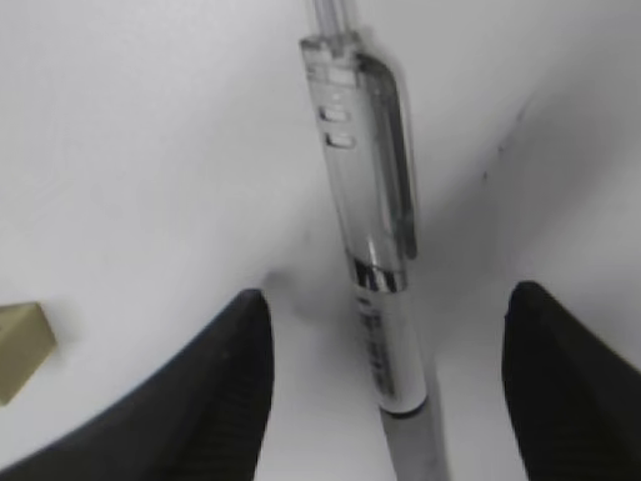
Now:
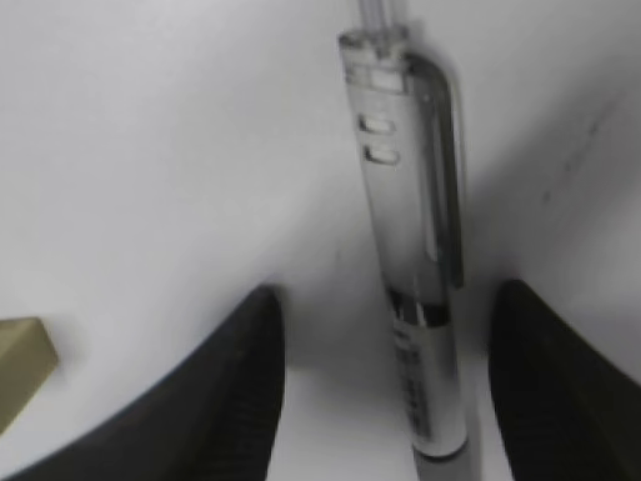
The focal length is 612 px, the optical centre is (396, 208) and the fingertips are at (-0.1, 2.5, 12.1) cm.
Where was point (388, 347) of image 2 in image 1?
[353, 313]
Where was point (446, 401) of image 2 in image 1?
[406, 361]
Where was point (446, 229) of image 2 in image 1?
[399, 205]
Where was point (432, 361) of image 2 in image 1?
[392, 324]
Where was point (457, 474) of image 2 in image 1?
[420, 429]
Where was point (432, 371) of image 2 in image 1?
[393, 333]
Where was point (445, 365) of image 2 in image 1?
[404, 327]
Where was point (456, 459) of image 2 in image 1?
[418, 415]
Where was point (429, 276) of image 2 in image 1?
[386, 247]
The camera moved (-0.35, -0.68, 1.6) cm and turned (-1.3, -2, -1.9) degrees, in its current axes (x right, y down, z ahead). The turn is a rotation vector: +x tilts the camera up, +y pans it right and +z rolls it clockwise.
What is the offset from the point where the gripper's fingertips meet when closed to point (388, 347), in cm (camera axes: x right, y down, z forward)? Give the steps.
Match in image 1: (353, 313)
Lens distortion: small
Without the rotation = (353, 313) rotated by (1.3, 2, 1.9) degrees = (371, 297)
Shift in y = 297 − 347 = -50 px
Pixels from centre = 297 − 208 = 89 px
Depth = (focal length × move down − pixels from centre × move ahead) / shift = (612 × (-0.68) − 89 × 1.6) / (-50) = (-416.16 − 142.4) / (-50) = -558.56 / (-50) = 11.2 cm
Right of the camera = (x − centre x) × depth / focal length = (388 − 396) × 11.2 / 612 = -0.1 cm
Down from the camera = (y − centre y) × depth / focal length = (347 − 208) × 11.2 / 612 = 2.5 cm
From the fingertips = (right, down, depth) − fingertips = (-0.1, 2.5, 11.2) − (-0.1, 2.5, 12.1) = (0.0, 0.0, -0.9) cm
Between the fingers? yes
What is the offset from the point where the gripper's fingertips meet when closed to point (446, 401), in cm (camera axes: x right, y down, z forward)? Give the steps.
Match in image 1: (406, 361)
Lens distortion: small
Without the rotation = (406, 361) rotated by (1.3, 2, 1.9) degrees = (422, 347)
Shift in y = 347 − 401 = -54 px
Pixels from centre = 347 − 208 = 139 px
Depth = (focal length × move down − pixels from centre × move ahead) / shift = (612 × (-0.68) − 139 × 1.6) / (-54) = (-416.16 − 222.4) / (-54) = -638.56 / (-54) = 11.8 cm
Right of the camera = (x − centre x) × depth / focal length = (446 − 396) × 11.8 / 612 = 1.0 cm
Down from the camera = (y − centre y) × depth / focal length = (401 − 208) × 11.8 / 612 = 3.7 cm
From the fingertips = (right, down, depth) − fingertips = (1.0, 3.7, 11.8) − (-0.1, 2.5, 12.1) = (1.1, 1.2, -0.3) cm
Between the fingers? yes
